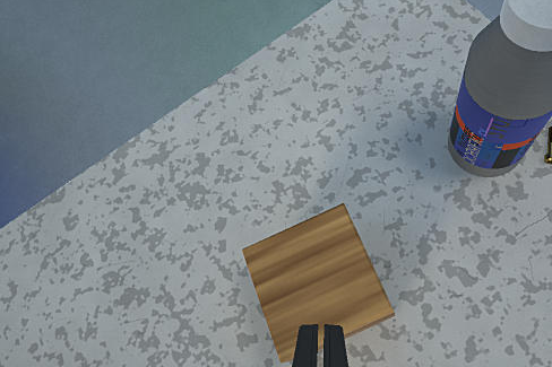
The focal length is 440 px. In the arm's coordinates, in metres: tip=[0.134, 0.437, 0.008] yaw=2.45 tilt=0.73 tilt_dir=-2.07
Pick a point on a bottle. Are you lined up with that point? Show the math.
Bottle: pixel (520, 68)
Spot straight below the gripper: (345, 331)
Error right in the picture ≈ 0.076 m
Error up in the picture ≈ 0.098 m
Picture right, in the arm's axes = (cos(yaw), sin(yaw)) = (cos(2.45), sin(2.45)) = (-0.770, 0.638)
Picture up, in the arm's axes = (-sin(yaw), cos(yaw)) = (-0.638, -0.770)
Move = error right × picture right + error up × picture up = 0.076 × (-0.770, 0.638) + 0.098 × (-0.638, -0.770) = (-0.121, -0.027) m
Target = tip + move = (0.134, 0.437) + (-0.121, -0.027) = (0.013, 0.410) m
Length of the move = √((-0.121)² + (-0.027)²) = 0.124 m
Lined up (within 0.02 m)? 0.124 ≥ 0.02, so no
